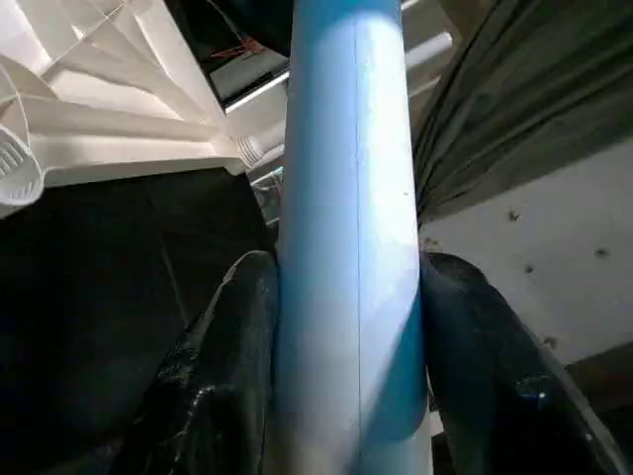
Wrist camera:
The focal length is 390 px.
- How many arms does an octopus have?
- An octopus has eight arms.
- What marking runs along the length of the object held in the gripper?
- A thin dark line runs lengthwise along it.
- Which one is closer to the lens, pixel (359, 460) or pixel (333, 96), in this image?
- Pixel (359, 460)
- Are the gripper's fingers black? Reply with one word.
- Yes
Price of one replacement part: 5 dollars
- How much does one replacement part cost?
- One replacement part costs 5 dollars.
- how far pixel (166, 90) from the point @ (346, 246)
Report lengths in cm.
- 48.8 centimetres
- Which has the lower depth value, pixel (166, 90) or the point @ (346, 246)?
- The point @ (346, 246)
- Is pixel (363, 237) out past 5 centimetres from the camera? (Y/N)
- Y
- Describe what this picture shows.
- Two dark gripper fingers hold a long, pale cylinder lit with a bluish tint, with a ribbed white plastic piece at the upper left and dark fabric at the upper right.
